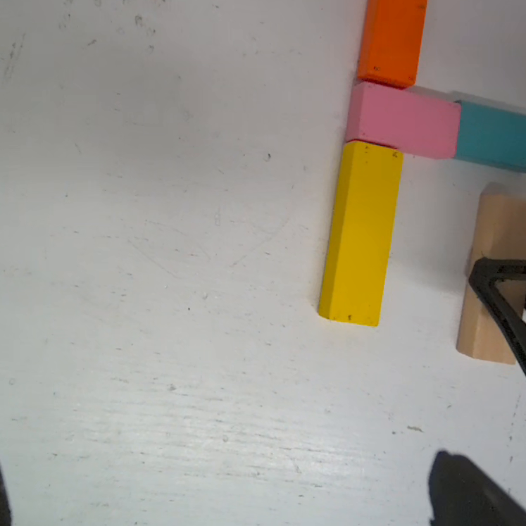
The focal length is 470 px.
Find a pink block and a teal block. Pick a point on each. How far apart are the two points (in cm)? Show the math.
Pink block: at (405, 120), depth ~ 25.1 cm
Teal block: at (504, 138), depth ~ 26.3 cm
Difference in the image plane ~ 6.0 cm
Depth difference = 26.3 - 25.1 = 1.2 cm
Total distance = sqrt(difference in the image plane**2 + depth difference**2) = sqrt(6.0**2 + 1.2**2) = 6.1 cm
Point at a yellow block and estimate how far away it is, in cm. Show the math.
Pixel: (372, 164)
Edges: (331, 228), (391, 237)
Apparent size = sqrt((391 - 331)**2 + (237 - 228)**2) = 61 px
Physical size ~ 3.2 cm
Depth = focal length * physical size / apparent size = 470 * 3.2 / 61 = 24.7 cm
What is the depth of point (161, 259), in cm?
23.9
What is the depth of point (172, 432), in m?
0.24
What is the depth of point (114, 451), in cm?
23.6
